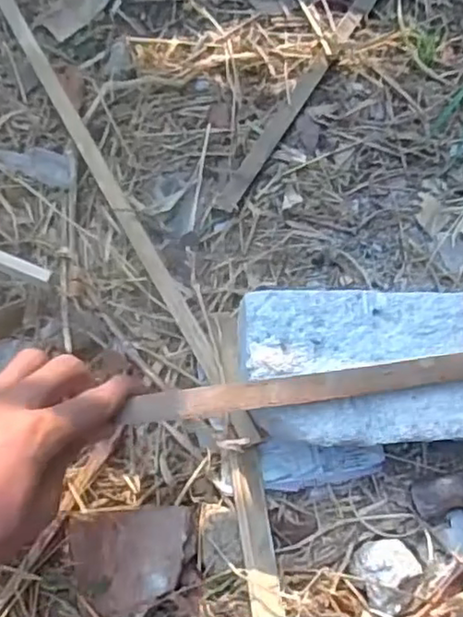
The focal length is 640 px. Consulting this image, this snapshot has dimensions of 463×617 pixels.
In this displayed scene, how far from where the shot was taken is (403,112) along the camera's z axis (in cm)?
50.9

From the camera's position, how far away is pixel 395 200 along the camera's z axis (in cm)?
50.4

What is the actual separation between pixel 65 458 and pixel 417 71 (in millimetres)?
398

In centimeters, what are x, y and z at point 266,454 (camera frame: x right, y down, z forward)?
(2.6, 10.7, 46.2)

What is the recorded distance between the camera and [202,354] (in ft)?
1.478

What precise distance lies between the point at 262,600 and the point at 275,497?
7.1cm

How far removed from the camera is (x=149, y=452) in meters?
0.457

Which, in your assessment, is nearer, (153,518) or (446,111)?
(153,518)

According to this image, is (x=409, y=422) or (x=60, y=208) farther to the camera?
(x=60, y=208)

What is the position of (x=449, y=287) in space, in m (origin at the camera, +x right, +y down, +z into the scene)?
(0.172, -0.016, 0.495)

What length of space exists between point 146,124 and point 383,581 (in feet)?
1.262

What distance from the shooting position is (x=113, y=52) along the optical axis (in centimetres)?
52.7

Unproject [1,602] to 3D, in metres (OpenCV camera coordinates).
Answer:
(-0.156, 0.201, 0.431)

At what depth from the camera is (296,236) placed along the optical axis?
49.8 cm

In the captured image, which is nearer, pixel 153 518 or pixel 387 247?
pixel 153 518

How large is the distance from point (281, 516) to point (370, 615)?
0.293ft

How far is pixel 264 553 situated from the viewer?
1.412ft

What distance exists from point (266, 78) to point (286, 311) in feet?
0.741

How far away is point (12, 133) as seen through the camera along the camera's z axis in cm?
50.4

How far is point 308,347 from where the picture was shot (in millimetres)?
406

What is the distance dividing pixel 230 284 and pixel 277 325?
0.081 meters
